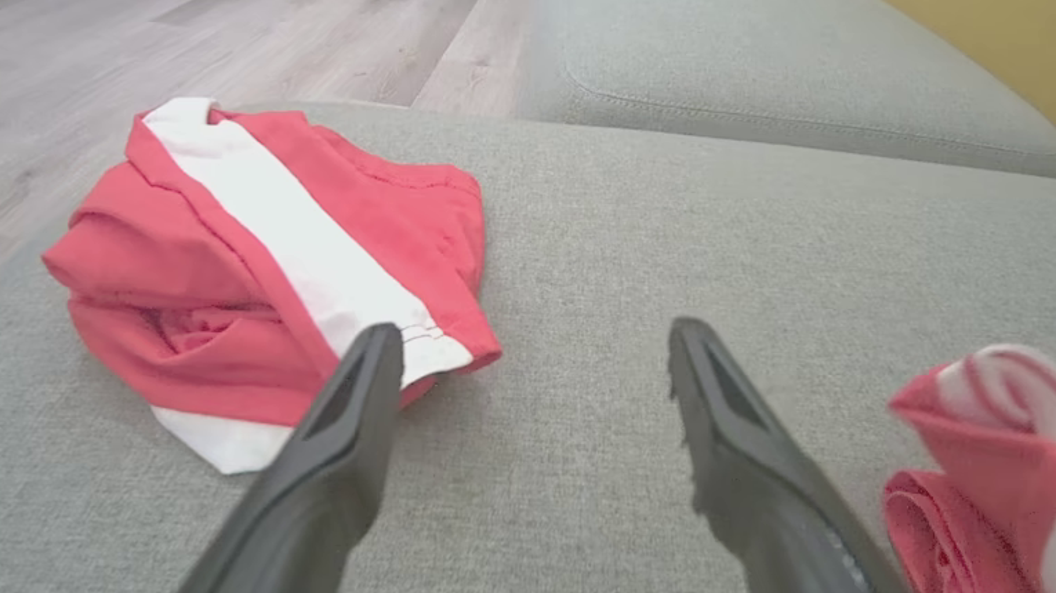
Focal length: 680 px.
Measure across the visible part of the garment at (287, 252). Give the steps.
True size ~ 17.6 cm
Edges: (88, 348), (459, 170)
Size in the image = sqrt((459 - 88)**2 + (348 - 170)**2) = 411 px
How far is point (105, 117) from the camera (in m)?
1.228
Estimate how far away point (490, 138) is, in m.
0.446
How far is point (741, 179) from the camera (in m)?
0.414
